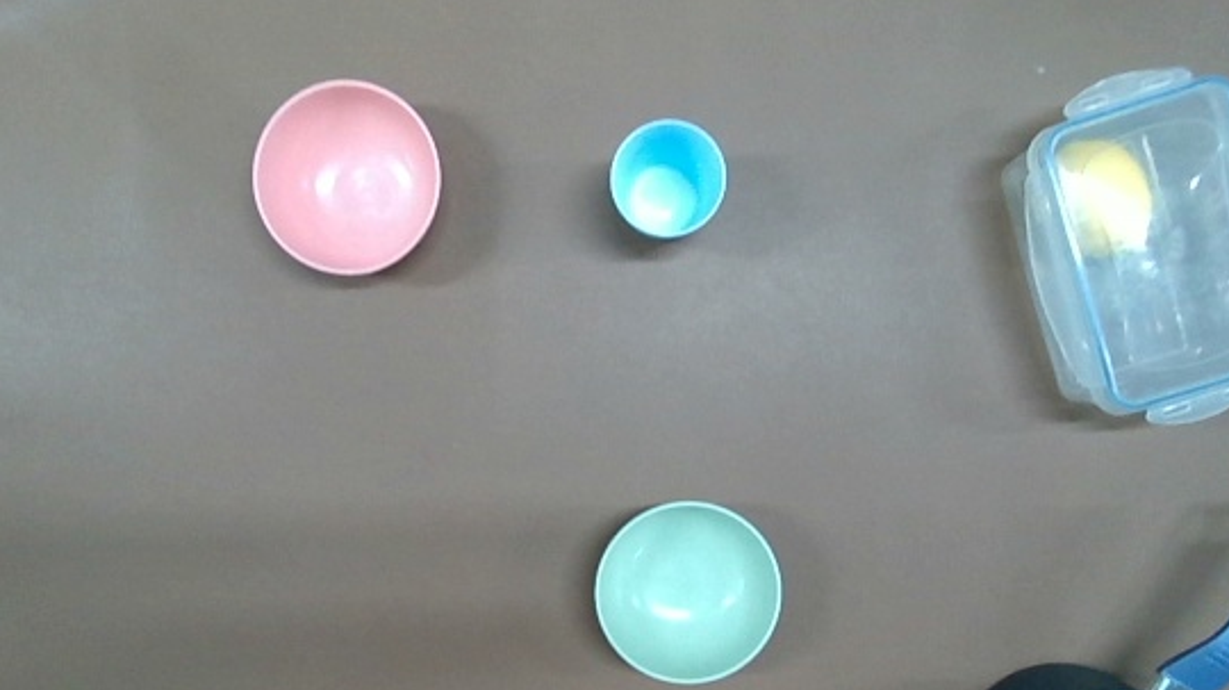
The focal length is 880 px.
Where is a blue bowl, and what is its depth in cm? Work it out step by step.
Pixel: (667, 167)
Endpoints: (667, 119), (667, 237)
Size in the image = 237 - 119 = 118 px
Actual size ≈ 8.4 cm
Depth = focal length · actual size / size in the image = 880 · 8.4 / 118 = 62.6 cm
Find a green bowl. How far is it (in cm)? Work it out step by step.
Pixel: (688, 579)
Endpoints: (623, 528), (752, 657)
Size in the image = √((752 - 623)² + (657 - 528)²) = 182 px
Actual size ≈ 13.5 cm
Depth = focal length · actual size / size in the image = 880 · 13.5 / 182 = 65.3 cm
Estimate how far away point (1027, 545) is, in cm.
67.4
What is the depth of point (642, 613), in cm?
67.8
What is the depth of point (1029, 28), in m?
0.636
